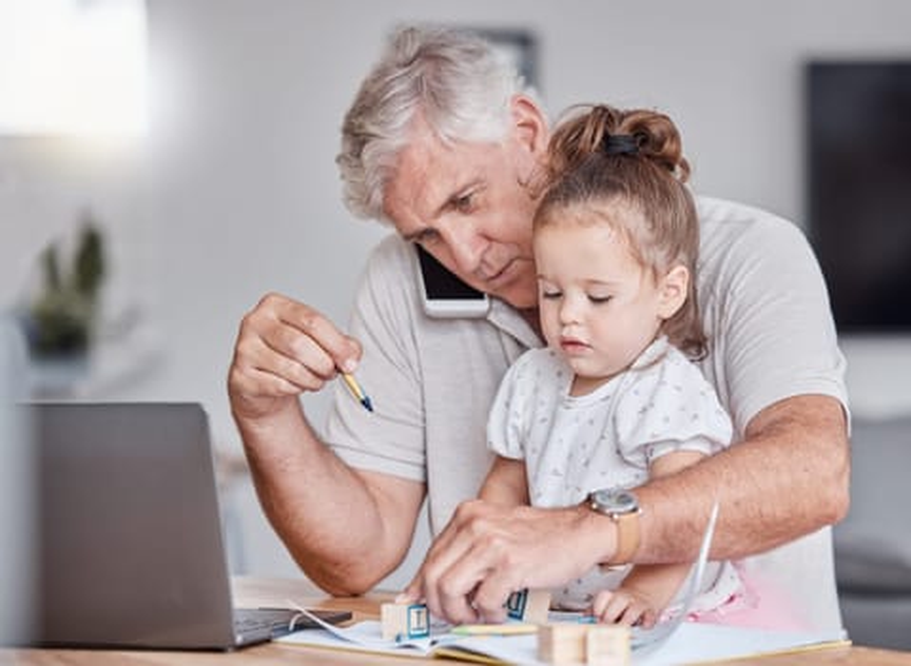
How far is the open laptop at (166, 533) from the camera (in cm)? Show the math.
Opposite edges: (36, 622), (311, 622)
Physical size: about 18.4 cm
Size in the image = 311 - 36 = 275 px
Focal length: about 2260 px
Distance from the camera = focal length * physical size / size in the image = 2260 * 18.4 / 275 = 151.2 cm
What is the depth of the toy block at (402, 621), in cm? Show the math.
Opposite edges: (380, 621), (430, 621)
Physical size: about 3.4 cm
Size in the image = 430 - 380 = 50 px
Distance from the camera = focal length * physical size / size in the image = 2260 * 3.4 / 50 = 153.7 cm
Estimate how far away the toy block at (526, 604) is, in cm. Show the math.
Opposite edges: (506, 607), (550, 607)
Physical size: about 3.1 cm
Size in the image = 550 - 506 = 44 px
Distance from the camera = focal length * physical size / size in the image = 2260 * 3.1 / 44 = 159.2 cm
